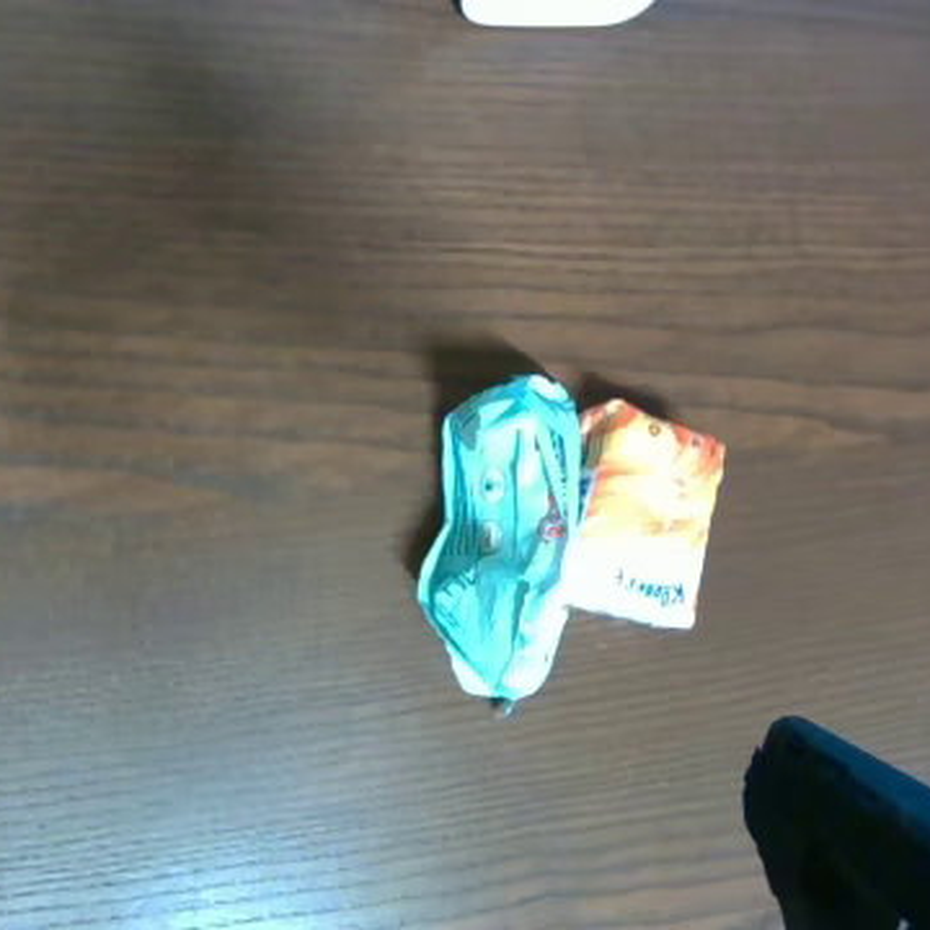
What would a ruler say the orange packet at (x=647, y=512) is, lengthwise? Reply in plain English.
close to 7.2cm
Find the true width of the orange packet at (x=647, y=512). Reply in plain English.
About 4.6cm across.
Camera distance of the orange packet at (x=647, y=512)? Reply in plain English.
It's roughly 29.8cm from the lens.
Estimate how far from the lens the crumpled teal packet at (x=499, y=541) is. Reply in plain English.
Depth: 29.1cm.
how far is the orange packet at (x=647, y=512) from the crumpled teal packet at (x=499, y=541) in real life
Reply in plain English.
Just about 5.5cm.
